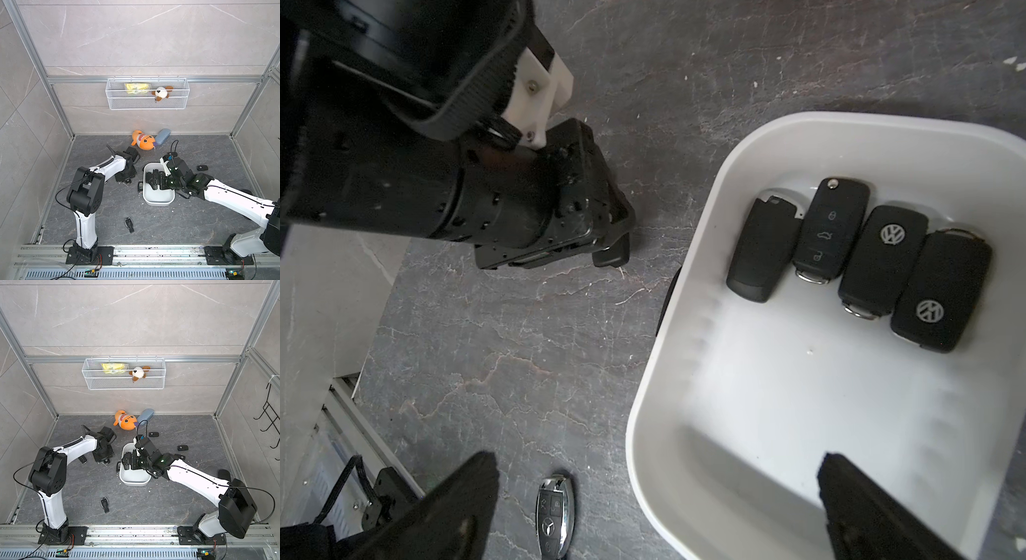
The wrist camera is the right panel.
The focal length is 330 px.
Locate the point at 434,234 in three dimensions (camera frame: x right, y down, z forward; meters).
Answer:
(-0.099, -0.019, 0.153)

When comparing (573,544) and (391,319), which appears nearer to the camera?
(573,544)

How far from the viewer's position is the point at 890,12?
243 millimetres

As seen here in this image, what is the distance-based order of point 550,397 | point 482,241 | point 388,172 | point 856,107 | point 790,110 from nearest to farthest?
point 388,172, point 482,241, point 856,107, point 790,110, point 550,397

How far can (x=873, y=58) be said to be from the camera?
243 millimetres

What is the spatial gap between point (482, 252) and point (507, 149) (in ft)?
0.210

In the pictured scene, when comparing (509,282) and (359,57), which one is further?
(509,282)

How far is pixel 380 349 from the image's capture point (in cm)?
49.5

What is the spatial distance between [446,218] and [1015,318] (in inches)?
10.17

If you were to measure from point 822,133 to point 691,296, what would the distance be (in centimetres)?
12.1

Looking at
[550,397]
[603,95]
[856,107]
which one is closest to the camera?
[856,107]

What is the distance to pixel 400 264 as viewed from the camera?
0.516 metres

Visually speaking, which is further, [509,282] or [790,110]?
[509,282]

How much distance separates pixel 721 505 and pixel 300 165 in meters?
0.268

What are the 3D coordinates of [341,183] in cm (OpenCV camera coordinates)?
(-10.4, -3.0, 11.3)

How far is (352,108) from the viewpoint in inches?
4.32

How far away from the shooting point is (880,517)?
68 millimetres

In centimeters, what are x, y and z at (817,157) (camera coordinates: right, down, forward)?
(10.6, -7.4, 21.1)

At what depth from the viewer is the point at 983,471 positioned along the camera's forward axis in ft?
0.460

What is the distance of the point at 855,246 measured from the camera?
0.210 meters

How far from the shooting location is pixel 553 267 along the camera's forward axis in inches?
14.15

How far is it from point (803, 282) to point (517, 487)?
0.315 meters

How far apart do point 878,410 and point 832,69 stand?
0.236 m
